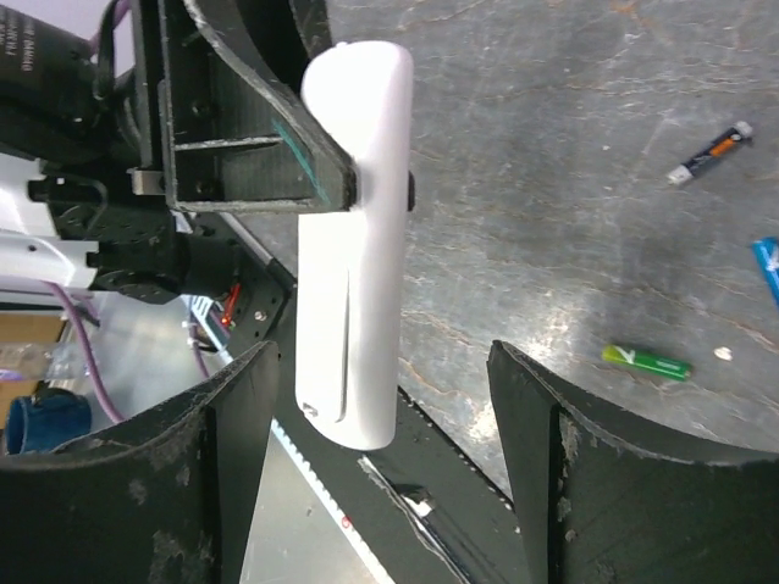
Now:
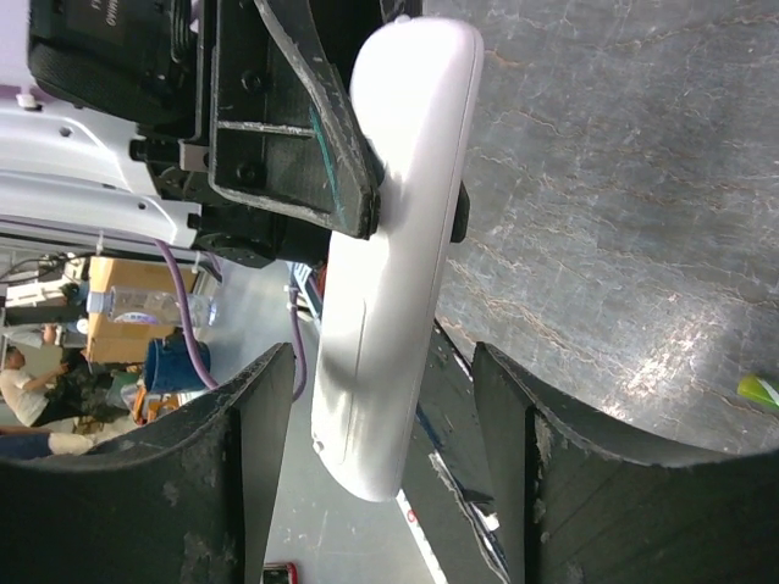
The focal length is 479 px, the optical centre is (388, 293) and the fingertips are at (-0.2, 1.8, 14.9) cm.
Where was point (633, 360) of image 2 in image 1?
[525, 346]
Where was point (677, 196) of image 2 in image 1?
[543, 215]
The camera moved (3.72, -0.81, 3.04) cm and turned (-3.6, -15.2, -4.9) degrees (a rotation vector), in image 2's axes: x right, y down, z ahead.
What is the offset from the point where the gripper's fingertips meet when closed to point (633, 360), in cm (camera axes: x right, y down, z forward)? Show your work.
Same point in image 1: (525, 346)
Lens distortion: small
Without the rotation = (525, 346) rotated by (3.6, 15.2, 4.9) degrees = (671, 339)
Disparity in x = 671 - 633 = 38 px
Pixels from centre = 671 - 388 = 283 px
Depth = (focal length × move right - pixels from centre × move ahead) / disparity = (479 × 3.72 - 283 × 3.04) / 38 = (1781.88 - 860.32) / 38 = 921.56 / 38 = 24.3 cm
Right of the camera = (x - centre x) × depth / focal length = (633 - 388) × 24.3 / 479 = 12.4 cm
Down from the camera = (y - centre y) × depth / focal length = (360 - 293) × 24.3 / 479 = 3.4 cm
From the fingertips = (right, down, depth) - fingertips = (12.4, 3.4, 24.3) - (-0.2, 1.8, 14.9) = (12.6, 1.6, 9.4) cm
Between the fingers? no
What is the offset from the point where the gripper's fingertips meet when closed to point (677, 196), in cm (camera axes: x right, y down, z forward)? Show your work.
Same point in image 1: (543, 215)
Lens distortion: small, but the point shifts too little to triangulate reliably
Estimated depth ≈ 24.2 cm
Right of the camera ≈ 14.8 cm
Down from the camera ≈ -4.9 cm
From the fingertips = (right, down, depth) - fingertips = (14.8, -4.9, 24.2) - (-0.2, 1.8, 14.9) = (15.0, -6.7, 9.3) cm
Between the fingers? no
